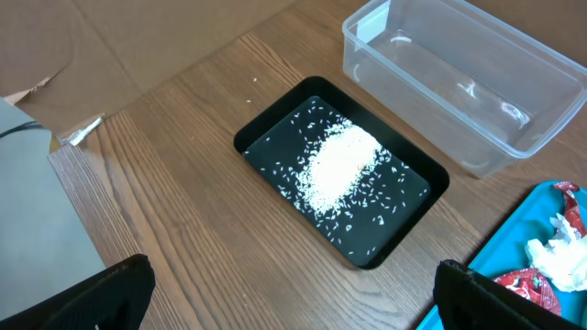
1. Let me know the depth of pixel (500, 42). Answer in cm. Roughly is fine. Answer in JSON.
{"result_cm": 44}
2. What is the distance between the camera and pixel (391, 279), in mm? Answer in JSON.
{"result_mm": 386}
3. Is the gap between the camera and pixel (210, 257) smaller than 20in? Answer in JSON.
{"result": true}
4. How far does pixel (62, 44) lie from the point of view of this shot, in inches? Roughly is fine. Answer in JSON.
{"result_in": 15}
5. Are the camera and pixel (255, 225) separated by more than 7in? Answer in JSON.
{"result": true}
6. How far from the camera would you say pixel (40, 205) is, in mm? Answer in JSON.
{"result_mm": 1380}
